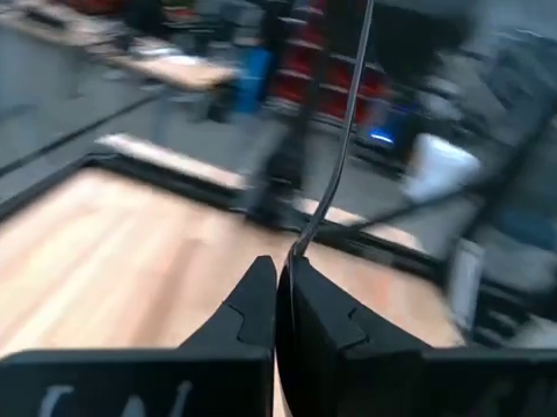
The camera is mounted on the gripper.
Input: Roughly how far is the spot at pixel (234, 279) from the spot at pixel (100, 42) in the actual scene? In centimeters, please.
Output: They're about 210 centimeters apart.
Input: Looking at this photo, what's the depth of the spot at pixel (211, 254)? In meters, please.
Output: Maybe 0.63 meters.
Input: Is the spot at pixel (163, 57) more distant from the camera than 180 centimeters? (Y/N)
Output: Y
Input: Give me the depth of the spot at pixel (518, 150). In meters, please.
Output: The spot at pixel (518, 150) sits about 0.67 meters away.
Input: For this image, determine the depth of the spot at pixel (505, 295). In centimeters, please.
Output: About 81 centimeters.
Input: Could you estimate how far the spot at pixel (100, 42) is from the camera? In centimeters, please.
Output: Approximately 211 centimeters.
